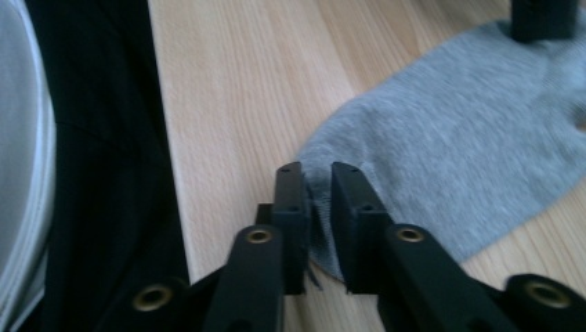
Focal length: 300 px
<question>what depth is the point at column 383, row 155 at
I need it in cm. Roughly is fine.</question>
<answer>10</answer>
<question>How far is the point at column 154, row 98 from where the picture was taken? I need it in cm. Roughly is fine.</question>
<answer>21</answer>
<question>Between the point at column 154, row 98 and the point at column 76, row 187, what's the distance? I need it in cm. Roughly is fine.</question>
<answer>8</answer>
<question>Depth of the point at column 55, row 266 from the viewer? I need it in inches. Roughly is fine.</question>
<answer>6</answer>
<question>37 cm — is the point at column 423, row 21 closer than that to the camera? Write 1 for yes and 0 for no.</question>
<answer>1</answer>
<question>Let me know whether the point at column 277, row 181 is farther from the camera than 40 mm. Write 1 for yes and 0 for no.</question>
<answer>1</answer>
